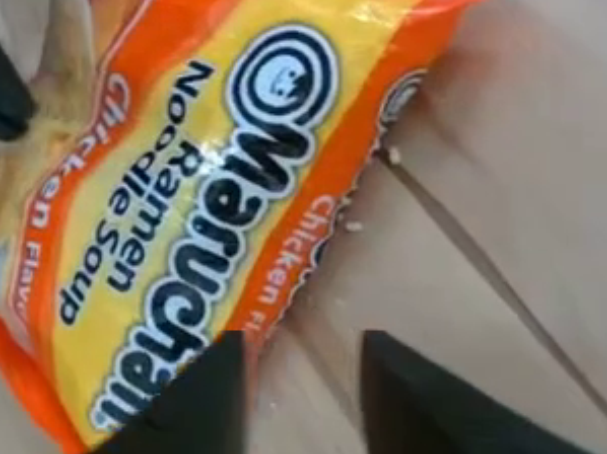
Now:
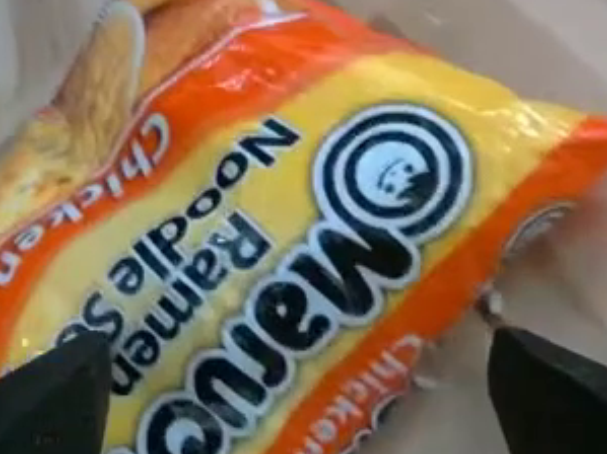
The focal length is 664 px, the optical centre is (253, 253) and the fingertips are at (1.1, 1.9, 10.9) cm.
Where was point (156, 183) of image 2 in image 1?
[130, 128]
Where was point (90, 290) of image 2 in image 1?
[99, 219]
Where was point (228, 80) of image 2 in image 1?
[157, 34]
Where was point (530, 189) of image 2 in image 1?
[384, 69]
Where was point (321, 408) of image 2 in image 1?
[271, 262]
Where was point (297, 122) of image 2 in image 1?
[211, 58]
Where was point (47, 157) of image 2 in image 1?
[48, 119]
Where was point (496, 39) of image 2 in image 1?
out of view
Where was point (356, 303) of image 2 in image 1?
[276, 182]
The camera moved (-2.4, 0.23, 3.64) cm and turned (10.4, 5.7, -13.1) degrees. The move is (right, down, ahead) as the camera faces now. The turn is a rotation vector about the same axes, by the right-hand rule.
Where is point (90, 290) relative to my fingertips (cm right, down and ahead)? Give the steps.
Same point in image 1: (99, 219)
Lens distortion: small
Without the rotation = (99, 219) rotated by (-10.4, -5.7, 13.1) degrees = (26, 297)
Disparity in x = 26 - 90 = -64 px
Pixels from centre = 26 - 253 = -227 px
Depth = (focal length * move right - pixels from centre * move ahead) / disparity = (664 * (-2.4) - (-227) * 3.64) / (-64) = (-1593.6 - (-826.28)) / (-64) = -767.32 / (-64) = 12.0 cm
Right of the camera = (x - centre x) * depth / focal length = (90 - 253) * 12.0 / 664 = -2.9 cm
Down from the camera = (y - centre y) * depth / focal length = (290 - 253) * 12.0 / 664 = 0.7 cm
Offset = (right, down, depth) - fingertips = (-2.9, 0.7, 12.0) - (1.1, 1.9, 10.9) = (-4.0, -1.2, 1.1) cm
Between the fingers? maybe
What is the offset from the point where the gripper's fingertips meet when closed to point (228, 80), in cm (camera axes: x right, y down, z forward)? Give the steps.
Same point in image 1: (157, 34)
Lens distortion: small
Without the rotation = (157, 34) rotated by (-10.4, -5.7, 13.1) degrees = (132, 135)
Disparity in x = 132 - 228 = -96 px
Pixels from centre = 132 - 253 = -121 px
Depth = (focal length * move right - pixels from centre * move ahead) / disparity = (664 * (-2.4) - (-121) * 3.64) / (-96) = (-1593.6 - (-440.44)) / (-96) = -1153.16 / (-96) = 12.0 cm
Right of the camera = (x - centre x) * depth / focal length = (228 - 253) * 12.0 / 664 = -0.5 cm
Down from the camera = (y - centre y) * depth / focal length = (80 - 253) * 12.0 / 664 = -3.1 cm
Offset = (right, down, depth) - fingertips = (-0.5, -3.1, 12.0) - (1.1, 1.9, 10.9) = (-1.6, -5.0, 1.1) cm
Between the fingers? no
